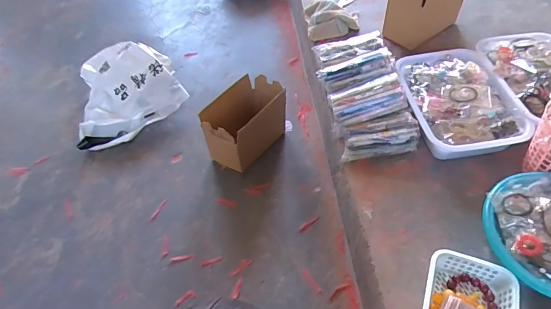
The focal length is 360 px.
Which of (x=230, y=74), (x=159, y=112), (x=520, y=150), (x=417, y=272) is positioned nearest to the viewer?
(x=417, y=272)

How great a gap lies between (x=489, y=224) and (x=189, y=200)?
0.683m

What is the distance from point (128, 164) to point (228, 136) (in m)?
0.379

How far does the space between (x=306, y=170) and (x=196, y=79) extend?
0.520 meters

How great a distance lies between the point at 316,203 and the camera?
92.6 cm

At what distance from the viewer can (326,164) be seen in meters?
0.985

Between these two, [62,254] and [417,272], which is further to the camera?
[62,254]

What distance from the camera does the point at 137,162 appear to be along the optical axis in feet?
3.435

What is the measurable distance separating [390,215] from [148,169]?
67.4cm

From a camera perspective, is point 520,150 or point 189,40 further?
point 189,40

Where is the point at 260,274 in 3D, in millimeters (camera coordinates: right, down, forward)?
(-35, 275, 822)

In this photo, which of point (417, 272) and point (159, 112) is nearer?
point (417, 272)

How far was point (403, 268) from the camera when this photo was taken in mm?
638

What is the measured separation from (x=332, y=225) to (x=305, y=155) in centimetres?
22.5

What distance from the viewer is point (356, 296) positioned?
78.4 cm

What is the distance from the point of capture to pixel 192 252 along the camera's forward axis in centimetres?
87.0

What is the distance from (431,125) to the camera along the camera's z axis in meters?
0.754

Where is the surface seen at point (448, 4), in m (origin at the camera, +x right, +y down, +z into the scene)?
(0.461, -0.399, 0.958)

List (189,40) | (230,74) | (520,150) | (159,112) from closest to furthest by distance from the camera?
(520,150), (159,112), (230,74), (189,40)

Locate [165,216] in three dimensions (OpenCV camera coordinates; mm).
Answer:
(-286, 161, 933)

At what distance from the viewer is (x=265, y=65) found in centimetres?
125.3

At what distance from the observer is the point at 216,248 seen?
86.7 centimetres

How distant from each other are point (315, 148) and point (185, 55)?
23.84 inches
